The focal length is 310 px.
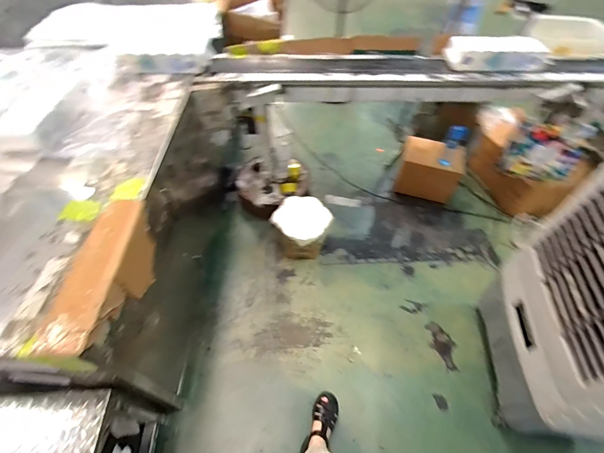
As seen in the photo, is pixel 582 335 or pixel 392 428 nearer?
pixel 582 335

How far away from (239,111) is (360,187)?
926 mm

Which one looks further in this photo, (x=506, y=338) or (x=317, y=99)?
(x=317, y=99)

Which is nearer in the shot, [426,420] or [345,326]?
[426,420]

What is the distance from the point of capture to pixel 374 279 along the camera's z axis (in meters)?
1.598

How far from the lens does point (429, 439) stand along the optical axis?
1.218m

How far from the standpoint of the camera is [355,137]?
2.729 meters

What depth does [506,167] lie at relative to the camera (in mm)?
1597

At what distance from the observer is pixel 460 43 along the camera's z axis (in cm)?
140.2

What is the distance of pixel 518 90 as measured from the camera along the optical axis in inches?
52.34

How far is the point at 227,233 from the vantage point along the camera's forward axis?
5.617 feet

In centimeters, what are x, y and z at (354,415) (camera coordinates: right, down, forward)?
(21.5, 76.8, 127.4)

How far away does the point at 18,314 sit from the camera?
673mm

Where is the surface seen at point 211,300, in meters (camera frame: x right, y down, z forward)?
(-0.431, 0.355, 1.496)

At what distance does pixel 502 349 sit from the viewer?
1206mm

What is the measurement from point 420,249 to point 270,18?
158.5 centimetres

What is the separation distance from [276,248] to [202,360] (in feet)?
2.174

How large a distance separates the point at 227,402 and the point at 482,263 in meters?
1.434

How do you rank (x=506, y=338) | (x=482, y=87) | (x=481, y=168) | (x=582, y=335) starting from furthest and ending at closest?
1. (x=481, y=168)
2. (x=482, y=87)
3. (x=506, y=338)
4. (x=582, y=335)

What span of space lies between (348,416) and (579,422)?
0.740m

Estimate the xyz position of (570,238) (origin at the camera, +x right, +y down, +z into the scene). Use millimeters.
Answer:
(793, 35, 923)

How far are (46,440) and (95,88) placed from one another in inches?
41.70

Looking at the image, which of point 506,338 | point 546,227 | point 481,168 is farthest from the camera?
point 481,168
